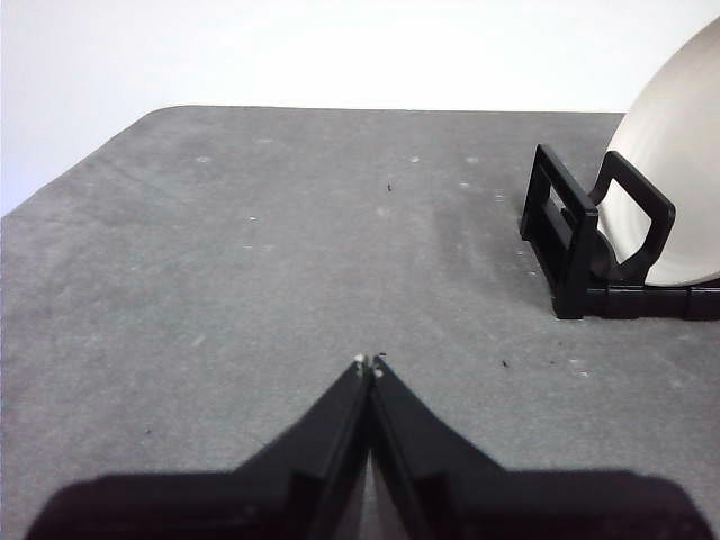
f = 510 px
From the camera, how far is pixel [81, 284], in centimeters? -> 36.7 centimeters
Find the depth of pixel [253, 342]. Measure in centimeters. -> 31.6 centimeters
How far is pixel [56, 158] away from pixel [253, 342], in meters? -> 0.681 meters
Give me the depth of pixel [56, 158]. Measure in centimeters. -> 80.6 centimeters
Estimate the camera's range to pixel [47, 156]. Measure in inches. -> 31.7 inches
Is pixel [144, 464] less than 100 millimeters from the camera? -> no
